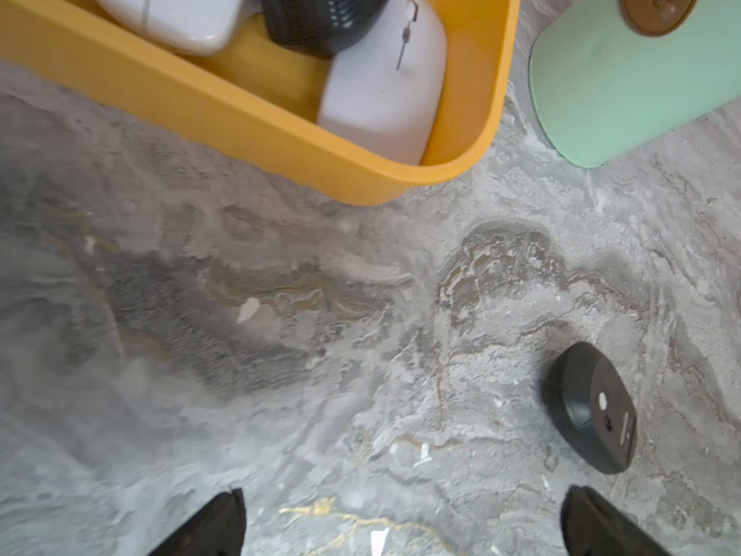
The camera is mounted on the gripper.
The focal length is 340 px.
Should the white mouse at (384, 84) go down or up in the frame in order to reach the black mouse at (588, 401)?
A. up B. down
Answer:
B.
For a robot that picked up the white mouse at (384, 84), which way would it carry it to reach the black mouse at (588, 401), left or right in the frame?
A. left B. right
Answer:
B.
